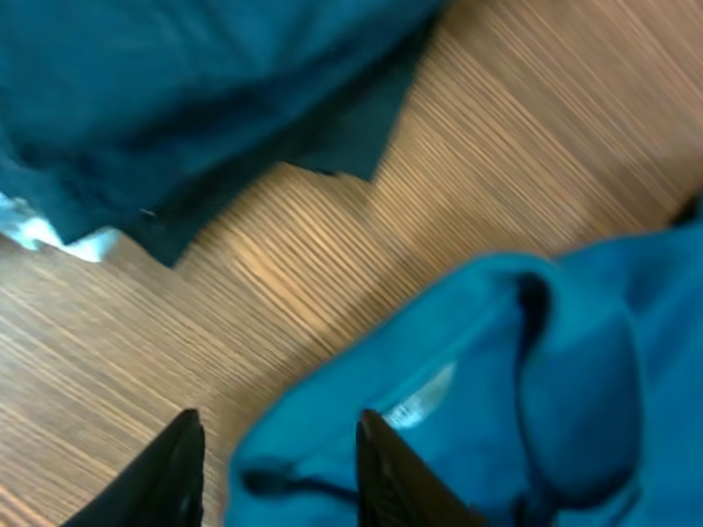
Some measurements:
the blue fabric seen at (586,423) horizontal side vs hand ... right
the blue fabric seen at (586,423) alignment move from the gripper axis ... right: 5.0 in, down: 3.0 in
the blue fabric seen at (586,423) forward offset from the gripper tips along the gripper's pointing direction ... 3.1 in
